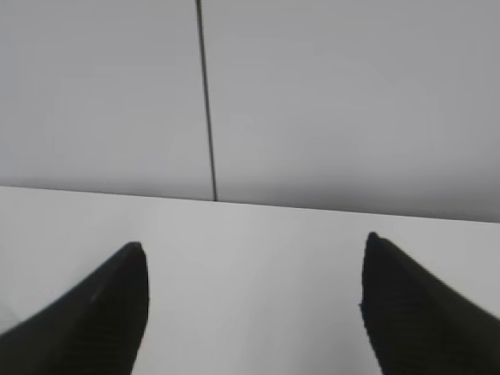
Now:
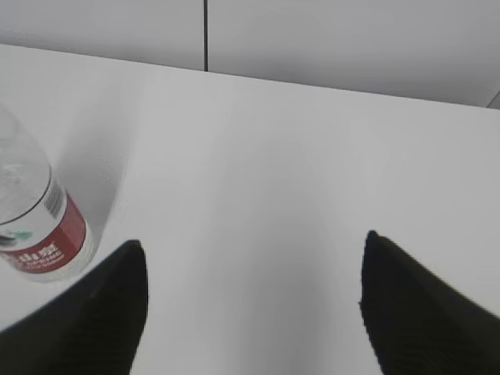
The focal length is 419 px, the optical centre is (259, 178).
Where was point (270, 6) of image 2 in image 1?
[271, 138]
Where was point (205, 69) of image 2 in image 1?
[214, 199]
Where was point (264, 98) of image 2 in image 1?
[271, 224]
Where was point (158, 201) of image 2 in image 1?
[155, 349]
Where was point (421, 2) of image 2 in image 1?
[423, 125]
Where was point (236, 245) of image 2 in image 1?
out of view
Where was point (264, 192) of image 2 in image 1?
[271, 334]
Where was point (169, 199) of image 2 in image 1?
[166, 346]
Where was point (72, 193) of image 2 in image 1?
hidden
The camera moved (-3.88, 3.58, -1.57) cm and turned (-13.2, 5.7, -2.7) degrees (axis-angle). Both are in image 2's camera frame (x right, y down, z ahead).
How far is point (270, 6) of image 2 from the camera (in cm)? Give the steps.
Match in image 1: (271, 138)
Lens distortion: small
With the camera's turn undone = (271, 138) rotated by (13.2, -5.7, 2.7) degrees = (233, 36)
Shift in x = 233 - 270 = -37 px
Pixels from centre = 233 - 259 = -26 px
Depth = (focal length × move right - pixels from centre × move ahead) / shift = (419 × (-3.88) - (-26) × (-1.57)) / (-37) = (-1625.72 - 40.82) / (-37) = -1666.54 / (-37) = 45.0 cm
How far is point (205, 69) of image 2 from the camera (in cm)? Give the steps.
Match in image 1: (214, 199)
Lens distortion: small
With the camera's turn undone = (214, 199) rotated by (13.2, -5.7, 2.7) degrees = (171, 98)
Shift in x = 171 - 205 = -34 px
Pixels from centre = 171 - 259 = -88 px
Depth = (focal length × move right - pixels from centre × move ahead) / shift = (419 × (-3.88) - (-88) × (-1.57)) / (-34) = (-1625.72 - 138.16) / (-34) = -1763.88 / (-34) = 51.9 cm
